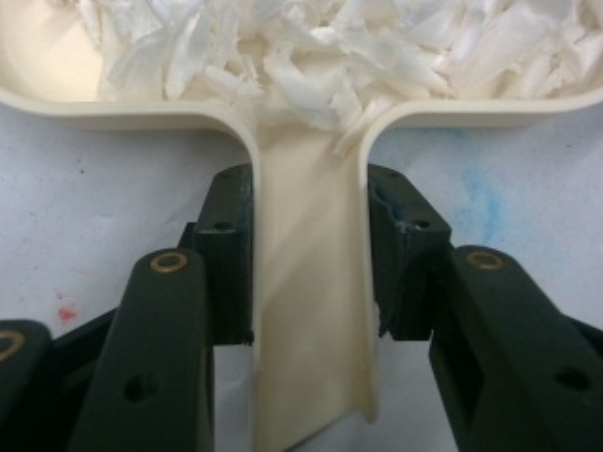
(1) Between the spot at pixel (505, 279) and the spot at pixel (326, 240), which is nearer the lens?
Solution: the spot at pixel (505, 279)
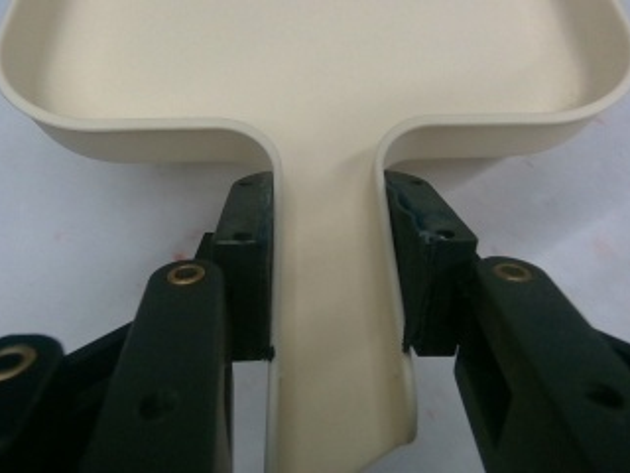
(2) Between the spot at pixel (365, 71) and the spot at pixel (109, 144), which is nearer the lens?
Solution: the spot at pixel (109, 144)
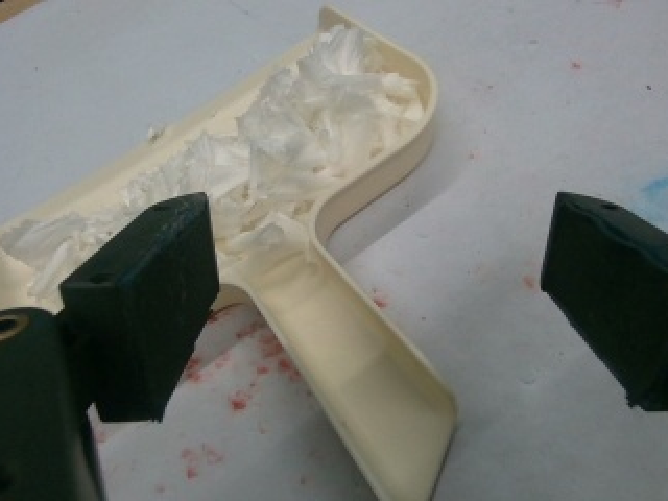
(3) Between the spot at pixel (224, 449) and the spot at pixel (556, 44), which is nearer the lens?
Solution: the spot at pixel (224, 449)
